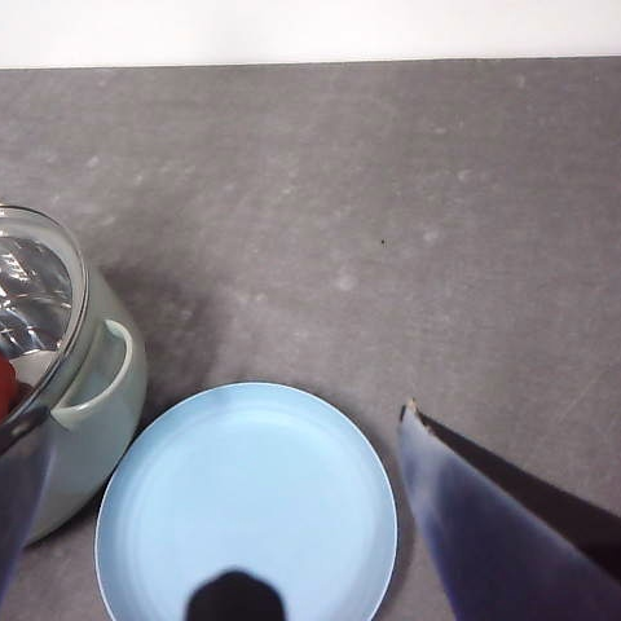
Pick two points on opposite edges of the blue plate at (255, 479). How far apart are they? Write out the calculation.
Real size ≈ 19.7 cm
Edge pixels: (102, 501), (393, 501)
Size in pixels = 393 - 102 = 291 px
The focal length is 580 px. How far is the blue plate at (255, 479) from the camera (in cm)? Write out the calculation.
Depth = focal length × real size / size in pixels = 580 × 19.7 / 291 = 39.3 cm
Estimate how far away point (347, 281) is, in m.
0.51
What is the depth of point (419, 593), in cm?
35.6
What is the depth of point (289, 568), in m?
0.38
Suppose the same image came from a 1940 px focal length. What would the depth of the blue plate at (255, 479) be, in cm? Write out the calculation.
Depth = focal length × real size / size in pixels = 1940 × 19.7 / 291 = 131.3 cm
